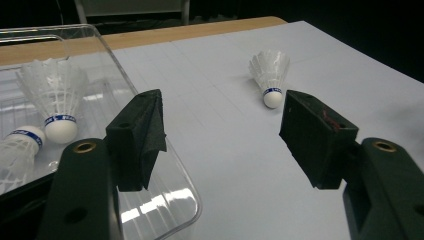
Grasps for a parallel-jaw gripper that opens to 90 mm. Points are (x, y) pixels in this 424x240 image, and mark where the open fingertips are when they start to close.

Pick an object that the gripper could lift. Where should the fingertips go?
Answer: [[242, 68], [293, 77]]

